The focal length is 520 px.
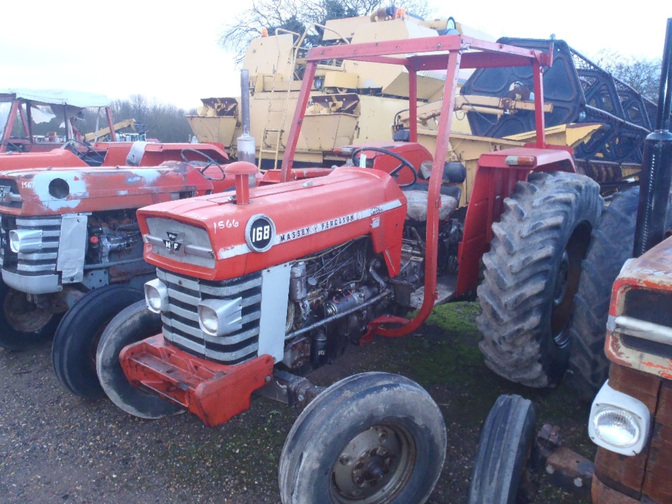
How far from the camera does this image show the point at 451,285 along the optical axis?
11.0ft

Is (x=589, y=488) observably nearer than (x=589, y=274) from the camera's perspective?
Yes

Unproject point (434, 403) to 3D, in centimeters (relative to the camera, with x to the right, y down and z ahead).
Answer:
(42, 65, 223)

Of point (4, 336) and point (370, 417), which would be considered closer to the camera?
point (370, 417)

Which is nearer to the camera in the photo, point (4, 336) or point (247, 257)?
point (247, 257)

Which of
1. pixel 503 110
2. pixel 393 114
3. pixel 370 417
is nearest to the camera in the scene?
pixel 370 417

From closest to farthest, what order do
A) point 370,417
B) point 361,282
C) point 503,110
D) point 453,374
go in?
point 370,417 < point 361,282 < point 453,374 < point 503,110

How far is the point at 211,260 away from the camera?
209cm

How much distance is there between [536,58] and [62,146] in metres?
5.11

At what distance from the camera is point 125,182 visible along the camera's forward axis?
3828 mm

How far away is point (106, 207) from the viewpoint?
3734mm

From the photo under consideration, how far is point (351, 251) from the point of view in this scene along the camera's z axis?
9.37 ft

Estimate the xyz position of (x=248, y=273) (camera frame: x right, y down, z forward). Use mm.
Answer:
(-368, 92, 2191)

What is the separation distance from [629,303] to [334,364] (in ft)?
7.92

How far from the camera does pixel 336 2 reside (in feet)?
61.0

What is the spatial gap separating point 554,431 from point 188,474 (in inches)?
72.0

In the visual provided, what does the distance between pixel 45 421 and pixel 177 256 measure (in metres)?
1.77

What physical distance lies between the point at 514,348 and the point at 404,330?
64 centimetres

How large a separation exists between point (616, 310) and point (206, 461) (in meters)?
2.22

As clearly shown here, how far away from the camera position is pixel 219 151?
18.3 feet

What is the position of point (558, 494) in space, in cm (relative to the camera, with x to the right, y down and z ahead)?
(106, 115, 247)

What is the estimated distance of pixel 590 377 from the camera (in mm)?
2523

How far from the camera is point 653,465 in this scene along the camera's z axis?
1.37 metres
